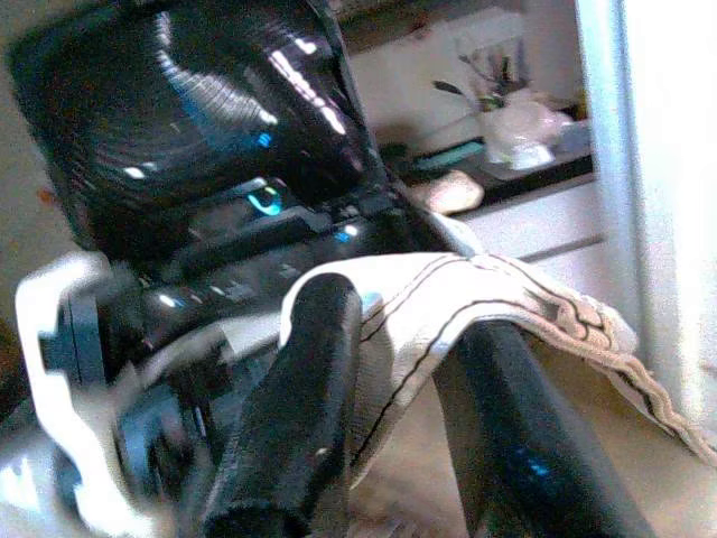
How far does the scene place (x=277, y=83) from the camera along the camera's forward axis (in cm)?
61.4

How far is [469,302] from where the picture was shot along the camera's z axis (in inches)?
3.49

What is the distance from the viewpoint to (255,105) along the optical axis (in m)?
0.619

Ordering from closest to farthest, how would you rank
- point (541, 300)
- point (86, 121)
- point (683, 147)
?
point (541, 300), point (683, 147), point (86, 121)

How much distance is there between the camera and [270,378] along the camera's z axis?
6.8 centimetres

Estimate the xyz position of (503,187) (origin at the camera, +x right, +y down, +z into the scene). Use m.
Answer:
(0.280, -0.144, 0.867)

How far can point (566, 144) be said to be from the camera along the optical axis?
0.878 meters

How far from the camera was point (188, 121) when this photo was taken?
2.054 feet

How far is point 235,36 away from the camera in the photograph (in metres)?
0.595

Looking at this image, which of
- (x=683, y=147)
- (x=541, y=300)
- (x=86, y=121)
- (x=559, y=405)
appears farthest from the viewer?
(x=86, y=121)

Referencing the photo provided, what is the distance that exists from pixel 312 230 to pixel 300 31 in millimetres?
271

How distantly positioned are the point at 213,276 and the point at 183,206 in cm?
11.7

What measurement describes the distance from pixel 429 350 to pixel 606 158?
207mm

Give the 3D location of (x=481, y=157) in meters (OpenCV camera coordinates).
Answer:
(0.291, -0.248, 1.062)

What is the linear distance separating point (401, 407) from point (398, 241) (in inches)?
22.98

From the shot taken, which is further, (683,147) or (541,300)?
(683,147)

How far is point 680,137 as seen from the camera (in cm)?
18.9

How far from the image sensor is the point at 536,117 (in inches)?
36.50

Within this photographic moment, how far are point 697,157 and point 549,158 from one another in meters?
0.744

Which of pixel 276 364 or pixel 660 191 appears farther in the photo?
pixel 660 191

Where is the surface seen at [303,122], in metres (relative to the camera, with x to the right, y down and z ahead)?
(-0.076, -0.195, 0.628)

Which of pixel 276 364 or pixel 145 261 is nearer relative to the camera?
pixel 276 364

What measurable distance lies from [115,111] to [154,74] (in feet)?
0.249
